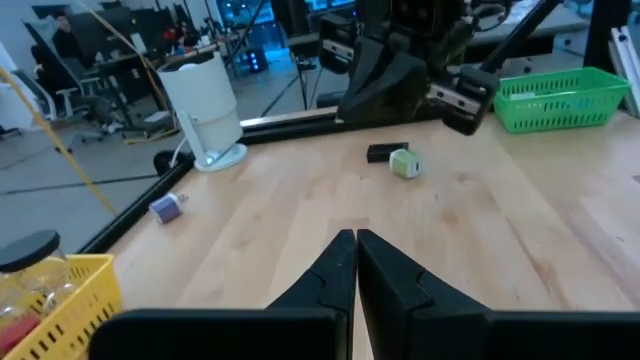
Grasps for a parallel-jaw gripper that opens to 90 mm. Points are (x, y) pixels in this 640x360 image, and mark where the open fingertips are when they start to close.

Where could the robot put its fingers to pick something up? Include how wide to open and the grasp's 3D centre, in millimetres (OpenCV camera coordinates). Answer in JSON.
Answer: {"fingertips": [[376, 175], [432, 160]], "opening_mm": 82, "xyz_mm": [113, -21, 444]}

